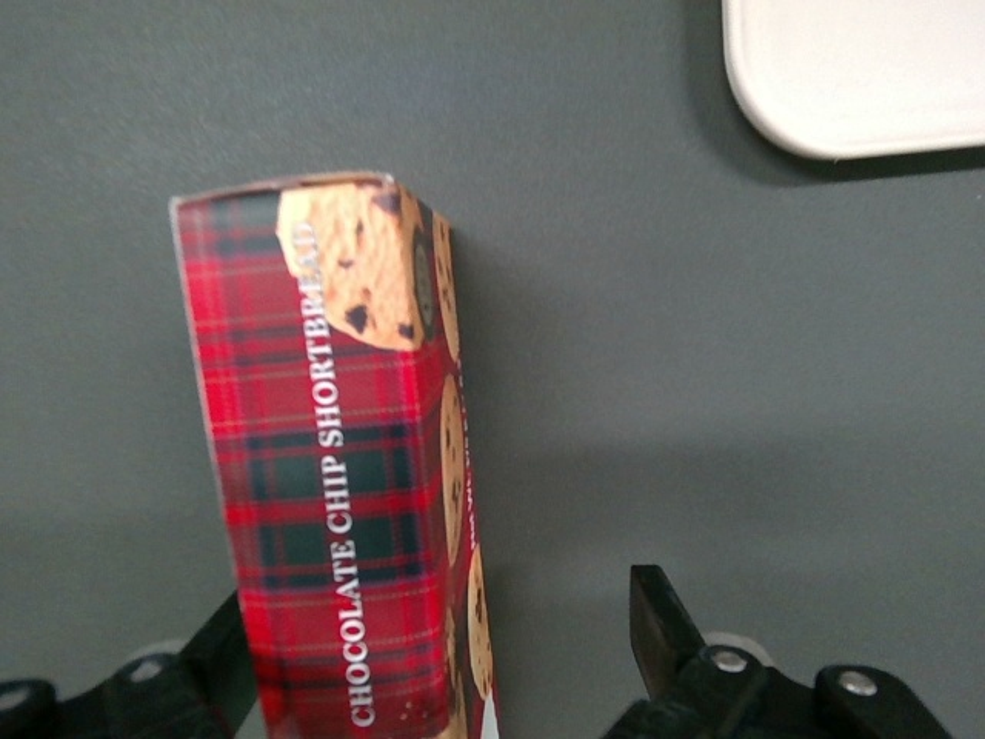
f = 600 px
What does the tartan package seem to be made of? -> Thin cardboard
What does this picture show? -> A red tartan box of chocolate chip shortbread is between two black gripper fingers on a grey surface, with the corner of a white object at the top right.
how to center the jaws on the box located at <345, 464>? left or right, up or down, how much
Measure in centimetres. Roughly is fine. Tell me briefly. -> Correction is 1 centimetre left and 5 centimetres up.
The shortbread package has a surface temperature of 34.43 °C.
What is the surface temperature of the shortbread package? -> 34.43 °C
